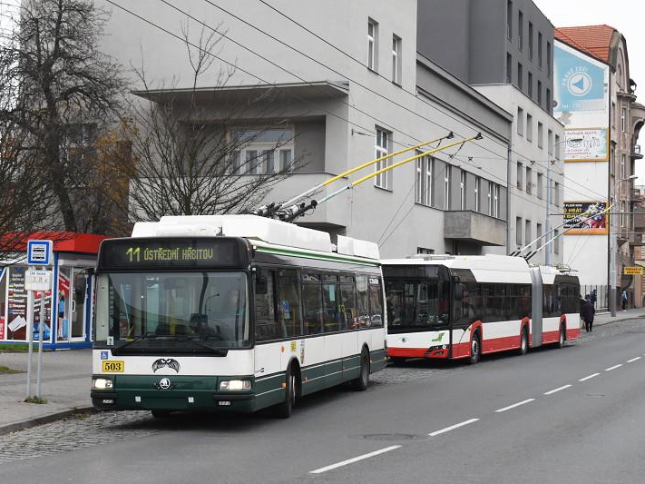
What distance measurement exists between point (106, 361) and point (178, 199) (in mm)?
12064

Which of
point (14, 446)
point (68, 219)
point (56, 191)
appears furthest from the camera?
point (68, 219)

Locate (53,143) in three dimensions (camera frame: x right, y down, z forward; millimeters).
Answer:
(-7989, -2905, 30920)

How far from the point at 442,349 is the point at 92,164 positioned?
13.4 m

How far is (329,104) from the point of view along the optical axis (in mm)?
34319

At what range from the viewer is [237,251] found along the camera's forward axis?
1357cm

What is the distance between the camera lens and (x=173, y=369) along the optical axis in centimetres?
1323

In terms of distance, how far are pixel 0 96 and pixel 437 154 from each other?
24.9 metres

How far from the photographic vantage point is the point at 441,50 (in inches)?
2121

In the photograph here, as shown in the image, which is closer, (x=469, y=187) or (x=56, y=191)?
(x=56, y=191)

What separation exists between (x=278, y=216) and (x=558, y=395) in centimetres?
682

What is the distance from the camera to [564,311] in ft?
123

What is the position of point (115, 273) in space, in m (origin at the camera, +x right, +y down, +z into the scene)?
(-2.73, 0.42, 13.75)

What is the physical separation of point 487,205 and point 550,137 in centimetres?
1580

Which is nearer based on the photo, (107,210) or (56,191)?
(56,191)

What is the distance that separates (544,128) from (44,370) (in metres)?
47.6

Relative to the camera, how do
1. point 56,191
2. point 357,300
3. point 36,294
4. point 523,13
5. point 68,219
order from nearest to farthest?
point 357,300 → point 56,191 → point 36,294 → point 68,219 → point 523,13

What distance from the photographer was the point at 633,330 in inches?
2036

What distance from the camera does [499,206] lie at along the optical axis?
5464 centimetres

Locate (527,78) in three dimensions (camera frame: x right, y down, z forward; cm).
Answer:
(1179, -939, 6036)

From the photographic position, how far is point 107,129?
116 feet

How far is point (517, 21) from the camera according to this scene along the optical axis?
57.2m

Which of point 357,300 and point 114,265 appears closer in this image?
point 114,265
